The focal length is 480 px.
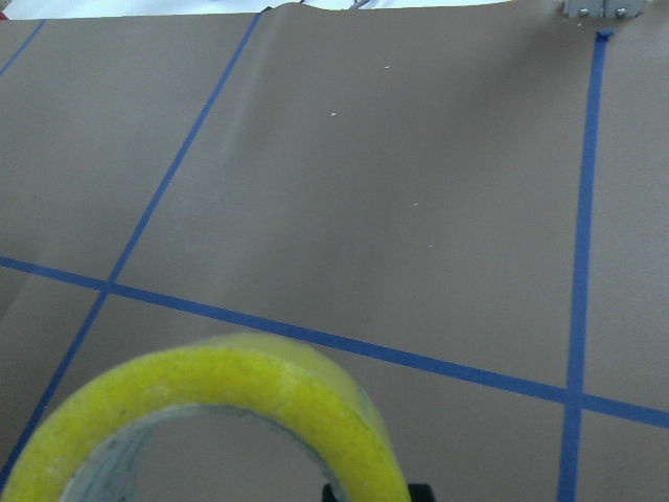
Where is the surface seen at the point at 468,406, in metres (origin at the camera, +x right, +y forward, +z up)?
(0.089, 0.320, -0.104)

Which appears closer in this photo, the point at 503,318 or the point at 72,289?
the point at 503,318

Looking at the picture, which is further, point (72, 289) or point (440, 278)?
point (72, 289)

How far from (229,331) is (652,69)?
42.5 cm

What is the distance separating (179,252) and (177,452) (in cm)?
17.4

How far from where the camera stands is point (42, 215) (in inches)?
20.14

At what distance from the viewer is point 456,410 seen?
32.0cm

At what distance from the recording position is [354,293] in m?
0.38

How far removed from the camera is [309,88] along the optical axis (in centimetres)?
50.9

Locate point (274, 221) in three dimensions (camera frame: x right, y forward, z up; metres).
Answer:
(-0.054, 0.434, 0.025)

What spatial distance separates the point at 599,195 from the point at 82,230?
1.556 feet

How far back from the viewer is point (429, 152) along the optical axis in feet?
1.41

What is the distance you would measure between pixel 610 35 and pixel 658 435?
13.91 inches

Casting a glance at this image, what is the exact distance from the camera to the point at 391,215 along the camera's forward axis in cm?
40.7

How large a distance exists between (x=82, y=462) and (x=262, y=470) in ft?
0.76

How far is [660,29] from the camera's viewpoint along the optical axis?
43.5cm

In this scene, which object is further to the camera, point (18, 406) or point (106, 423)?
point (18, 406)

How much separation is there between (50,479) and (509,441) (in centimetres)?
26.6

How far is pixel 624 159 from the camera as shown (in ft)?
1.25

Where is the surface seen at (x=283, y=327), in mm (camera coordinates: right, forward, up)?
(-40, 380, -62)

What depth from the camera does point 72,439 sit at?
0.12 metres

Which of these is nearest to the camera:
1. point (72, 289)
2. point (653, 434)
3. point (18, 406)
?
point (653, 434)

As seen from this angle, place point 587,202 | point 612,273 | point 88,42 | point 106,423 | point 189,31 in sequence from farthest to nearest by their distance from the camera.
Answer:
point 88,42 → point 189,31 → point 587,202 → point 612,273 → point 106,423
